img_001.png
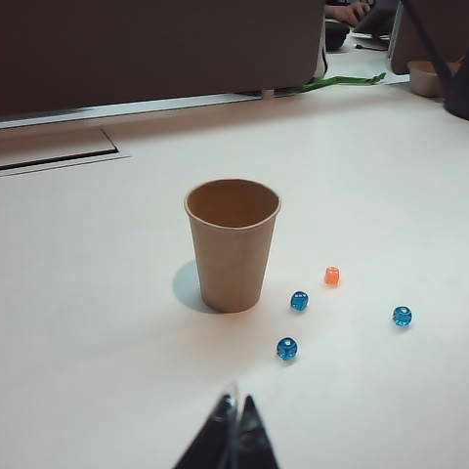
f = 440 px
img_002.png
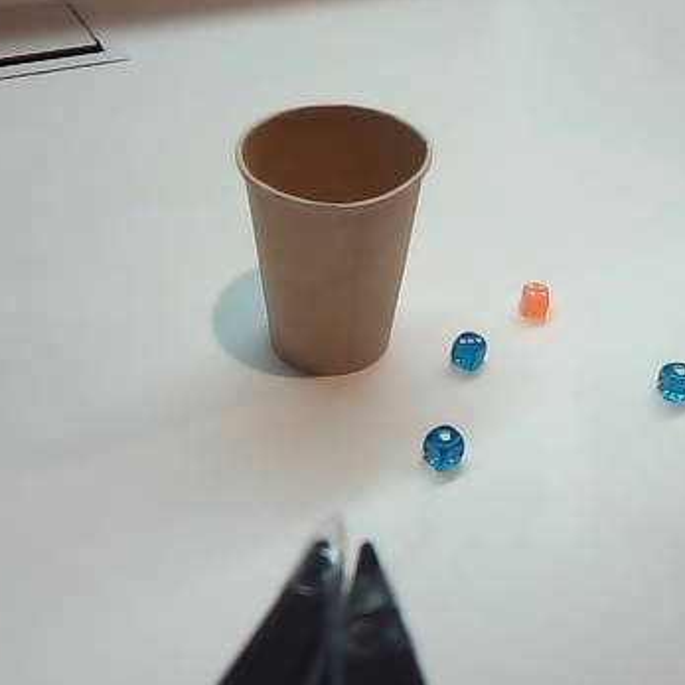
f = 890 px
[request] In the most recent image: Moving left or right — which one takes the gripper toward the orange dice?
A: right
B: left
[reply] A
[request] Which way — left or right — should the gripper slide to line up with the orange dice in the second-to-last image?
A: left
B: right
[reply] B
